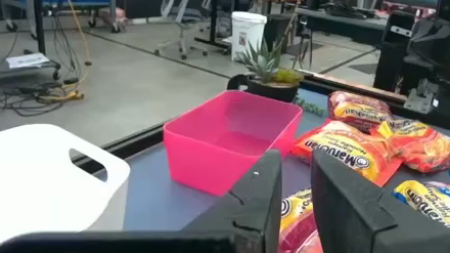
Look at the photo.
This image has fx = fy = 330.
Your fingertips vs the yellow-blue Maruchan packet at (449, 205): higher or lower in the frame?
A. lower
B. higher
B
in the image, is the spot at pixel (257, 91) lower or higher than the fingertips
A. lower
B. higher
B
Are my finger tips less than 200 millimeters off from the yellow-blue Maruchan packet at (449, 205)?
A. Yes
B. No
B
